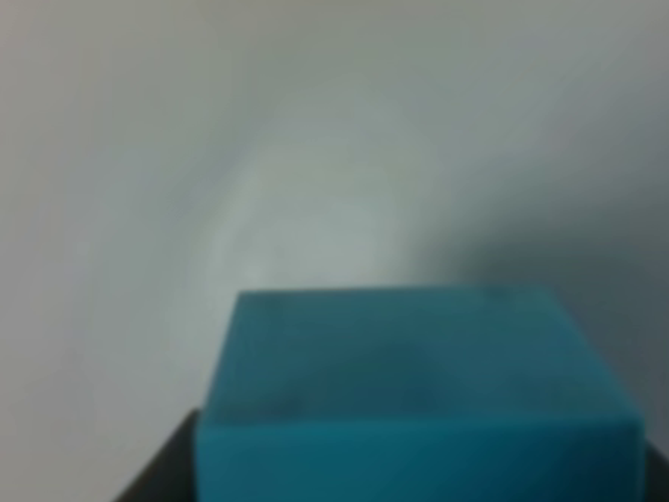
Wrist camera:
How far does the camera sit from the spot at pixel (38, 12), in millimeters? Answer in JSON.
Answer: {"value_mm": 245}
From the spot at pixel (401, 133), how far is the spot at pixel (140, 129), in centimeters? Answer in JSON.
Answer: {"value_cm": 6.8}
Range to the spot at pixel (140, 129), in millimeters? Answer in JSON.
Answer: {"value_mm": 237}
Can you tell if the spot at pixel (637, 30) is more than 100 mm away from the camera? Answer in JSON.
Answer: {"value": true}
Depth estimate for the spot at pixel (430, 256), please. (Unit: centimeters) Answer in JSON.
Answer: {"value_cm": 22.1}
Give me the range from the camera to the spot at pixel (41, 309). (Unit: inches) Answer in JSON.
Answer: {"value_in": 9.5}
